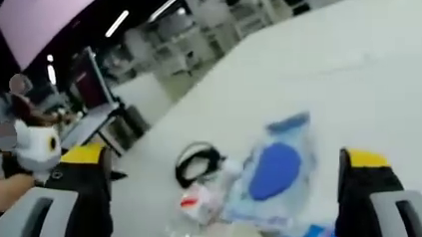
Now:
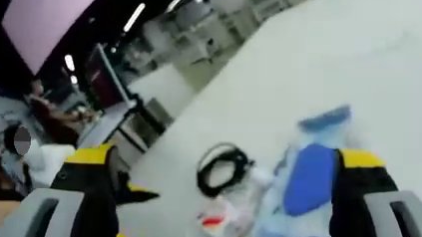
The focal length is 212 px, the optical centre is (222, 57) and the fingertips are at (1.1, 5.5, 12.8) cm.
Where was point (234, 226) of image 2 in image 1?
[207, 208]
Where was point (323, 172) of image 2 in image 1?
[286, 166]
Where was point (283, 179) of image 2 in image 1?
[250, 172]
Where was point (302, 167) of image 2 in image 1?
[267, 162]
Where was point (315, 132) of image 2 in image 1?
[279, 134]
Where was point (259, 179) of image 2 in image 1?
[230, 171]
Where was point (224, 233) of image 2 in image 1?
[199, 214]
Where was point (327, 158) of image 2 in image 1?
[290, 155]
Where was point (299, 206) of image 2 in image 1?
[263, 193]
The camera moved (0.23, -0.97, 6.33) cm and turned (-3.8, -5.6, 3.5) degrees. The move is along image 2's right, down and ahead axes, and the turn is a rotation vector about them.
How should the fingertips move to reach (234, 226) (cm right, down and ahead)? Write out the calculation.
Match in image 1: (207, 208)
Lens distortion: too large to triangulate
Depth ≈ 20.4 cm
Right of the camera ≈ 1.6 cm
Down from the camera ≈ 21.4 cm
From the fingertips = (right, down, depth) − fingertips = (1.6, 21.4, 20.4) − (1.1, 5.5, 12.8) = (0.5, 15.9, 7.6) cm
If I closed now, would that point be between the fingertips? no
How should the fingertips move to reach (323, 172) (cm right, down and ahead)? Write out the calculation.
Match in image 1: (286, 166)
Lens distortion: too large to triangulate
Depth ≈ 21.8 cm
Right of the camera ≈ 12.9 cm
Down from the camera ≈ 14.7 cm
From the fingertips = (right, down, depth) − fingertips = (12.9, 14.7, 21.8) − (1.1, 5.5, 12.8) = (11.8, 9.2, 9.0) cm
If I closed now, would that point be between the fingertips? no
